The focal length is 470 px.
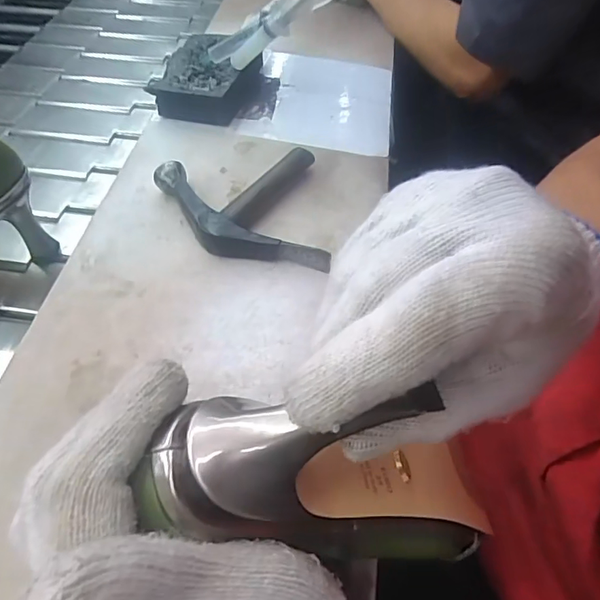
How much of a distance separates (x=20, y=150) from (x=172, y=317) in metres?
0.35

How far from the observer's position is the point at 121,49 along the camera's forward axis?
68.2cm

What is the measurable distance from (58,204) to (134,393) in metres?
0.39

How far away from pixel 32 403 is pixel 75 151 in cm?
34.5

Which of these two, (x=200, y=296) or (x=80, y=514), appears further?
(x=200, y=296)

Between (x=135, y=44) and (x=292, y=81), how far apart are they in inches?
13.10

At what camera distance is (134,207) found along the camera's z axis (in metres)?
0.41

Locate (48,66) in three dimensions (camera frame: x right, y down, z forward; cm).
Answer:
(-35.4, -33.1, 64.4)

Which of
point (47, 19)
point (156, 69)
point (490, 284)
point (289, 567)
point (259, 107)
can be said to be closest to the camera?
point (490, 284)

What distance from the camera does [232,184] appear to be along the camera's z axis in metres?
0.42

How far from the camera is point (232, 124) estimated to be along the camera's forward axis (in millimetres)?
475

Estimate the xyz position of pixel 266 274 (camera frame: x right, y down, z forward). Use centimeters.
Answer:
(-2.6, -2.2, 36.7)

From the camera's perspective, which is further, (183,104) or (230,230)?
(183,104)

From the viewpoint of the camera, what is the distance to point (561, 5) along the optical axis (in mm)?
455

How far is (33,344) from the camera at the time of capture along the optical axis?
1.075 feet

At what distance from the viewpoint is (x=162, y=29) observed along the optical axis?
72.5 centimetres

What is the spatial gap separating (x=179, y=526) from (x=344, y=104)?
1.487ft

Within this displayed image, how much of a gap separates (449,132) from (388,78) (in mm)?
167

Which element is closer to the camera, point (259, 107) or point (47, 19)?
point (259, 107)

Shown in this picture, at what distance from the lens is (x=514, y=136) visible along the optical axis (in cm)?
66.7

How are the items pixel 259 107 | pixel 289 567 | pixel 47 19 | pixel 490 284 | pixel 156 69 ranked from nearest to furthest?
pixel 490 284
pixel 289 567
pixel 259 107
pixel 156 69
pixel 47 19

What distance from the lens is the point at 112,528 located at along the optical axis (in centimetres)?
15.3

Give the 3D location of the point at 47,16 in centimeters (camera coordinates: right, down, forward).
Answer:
(-42.2, -47.7, 75.8)
